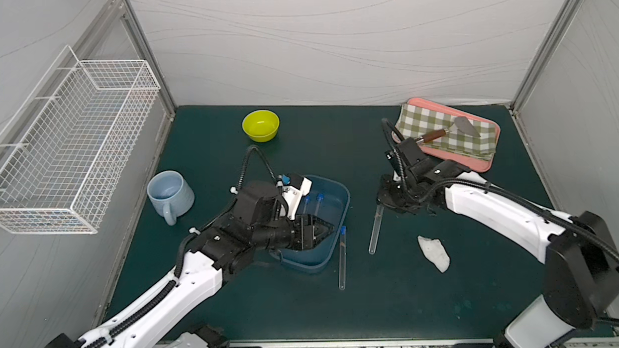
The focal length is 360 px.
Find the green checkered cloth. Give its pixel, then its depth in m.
(422, 120), 1.199 m
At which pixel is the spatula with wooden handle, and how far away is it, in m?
(463, 123), 1.186 m
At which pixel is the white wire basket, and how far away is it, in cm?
(55, 168), 69.1 cm
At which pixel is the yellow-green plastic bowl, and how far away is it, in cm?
(260, 125), 115.1 cm
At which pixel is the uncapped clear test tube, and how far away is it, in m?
(343, 250), 0.909 m
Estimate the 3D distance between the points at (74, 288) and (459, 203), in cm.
82.7
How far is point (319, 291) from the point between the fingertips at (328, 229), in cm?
19.6
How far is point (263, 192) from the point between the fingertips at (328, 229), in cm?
20.6
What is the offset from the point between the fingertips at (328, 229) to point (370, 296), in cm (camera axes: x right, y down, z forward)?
9.7, 18.0, 8.8
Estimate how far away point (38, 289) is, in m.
0.692
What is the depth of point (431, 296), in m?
0.844
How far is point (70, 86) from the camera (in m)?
0.745
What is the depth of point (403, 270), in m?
0.892
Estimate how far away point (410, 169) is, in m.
0.681
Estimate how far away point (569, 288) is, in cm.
45.2
